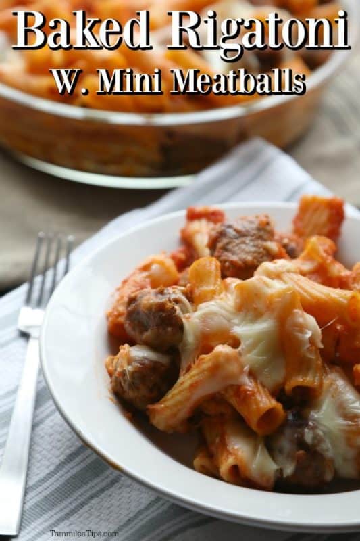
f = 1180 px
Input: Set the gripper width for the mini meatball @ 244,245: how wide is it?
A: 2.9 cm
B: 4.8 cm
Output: A: 2.9 cm
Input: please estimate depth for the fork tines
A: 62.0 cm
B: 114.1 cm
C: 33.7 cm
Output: A: 62.0 cm
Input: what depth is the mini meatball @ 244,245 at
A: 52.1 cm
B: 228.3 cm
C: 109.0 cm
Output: A: 52.1 cm
